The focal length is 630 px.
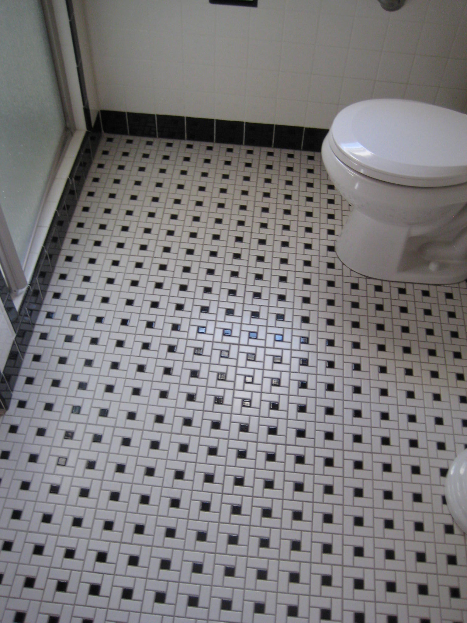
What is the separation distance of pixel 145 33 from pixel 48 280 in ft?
2.75

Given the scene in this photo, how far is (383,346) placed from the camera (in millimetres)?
1707

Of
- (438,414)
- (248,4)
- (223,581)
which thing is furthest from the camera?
(248,4)

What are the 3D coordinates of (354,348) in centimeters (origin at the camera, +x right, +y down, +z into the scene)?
(33, 10, 170)

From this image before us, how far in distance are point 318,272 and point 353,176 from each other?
0.40 m

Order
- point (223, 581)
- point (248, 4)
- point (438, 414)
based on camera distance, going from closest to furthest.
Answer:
point (223, 581) < point (438, 414) < point (248, 4)

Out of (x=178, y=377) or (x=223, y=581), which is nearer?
(x=223, y=581)

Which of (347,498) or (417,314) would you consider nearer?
(347,498)

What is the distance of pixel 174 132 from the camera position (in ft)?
7.26

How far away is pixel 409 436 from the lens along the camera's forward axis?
60.7 inches

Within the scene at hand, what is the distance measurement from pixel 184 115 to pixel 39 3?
582mm

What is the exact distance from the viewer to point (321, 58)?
1.97 metres

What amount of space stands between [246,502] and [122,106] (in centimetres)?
142

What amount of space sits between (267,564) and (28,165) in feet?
3.99

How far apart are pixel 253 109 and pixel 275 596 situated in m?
1.51

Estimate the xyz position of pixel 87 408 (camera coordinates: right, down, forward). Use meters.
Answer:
(-0.36, 0.24, 1.54)

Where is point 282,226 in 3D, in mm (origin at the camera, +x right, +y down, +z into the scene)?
(154, -267, 1975)

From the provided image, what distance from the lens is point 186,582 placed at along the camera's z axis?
1.30m

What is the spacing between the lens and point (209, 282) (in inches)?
71.6

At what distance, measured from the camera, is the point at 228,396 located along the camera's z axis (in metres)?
1.58

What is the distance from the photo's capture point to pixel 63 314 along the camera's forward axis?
172 centimetres

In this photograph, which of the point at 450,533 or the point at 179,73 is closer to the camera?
the point at 450,533

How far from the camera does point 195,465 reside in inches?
57.7
